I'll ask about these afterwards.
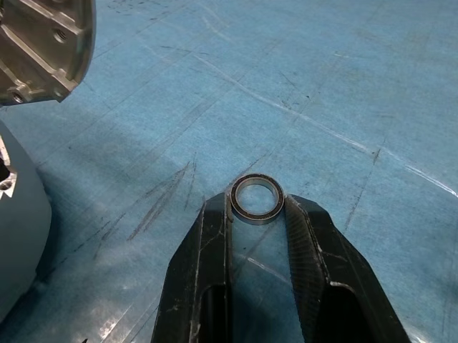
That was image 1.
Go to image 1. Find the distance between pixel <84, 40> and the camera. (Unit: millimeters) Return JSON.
{"estimate_mm": 60}
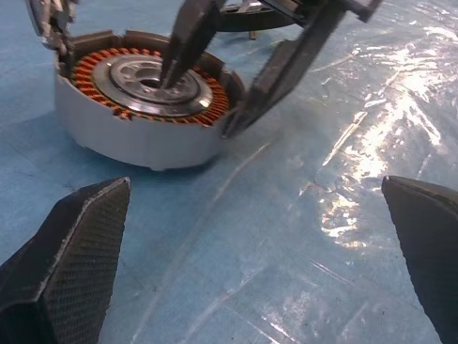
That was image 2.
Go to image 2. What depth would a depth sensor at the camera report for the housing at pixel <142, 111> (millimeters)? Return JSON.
{"estimate_mm": 157}
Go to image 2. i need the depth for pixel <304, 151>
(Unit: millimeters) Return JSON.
{"estimate_mm": 212}
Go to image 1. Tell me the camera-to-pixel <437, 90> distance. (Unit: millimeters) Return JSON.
{"estimate_mm": 156}
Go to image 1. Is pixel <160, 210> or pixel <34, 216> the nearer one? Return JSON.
{"estimate": "pixel <34, 216>"}
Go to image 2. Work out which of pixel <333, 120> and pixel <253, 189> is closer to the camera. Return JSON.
{"estimate": "pixel <253, 189>"}
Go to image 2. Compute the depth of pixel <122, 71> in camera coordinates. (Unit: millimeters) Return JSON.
{"estimate_mm": 172}
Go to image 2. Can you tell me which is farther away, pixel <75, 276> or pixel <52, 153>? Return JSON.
{"estimate": "pixel <52, 153>"}
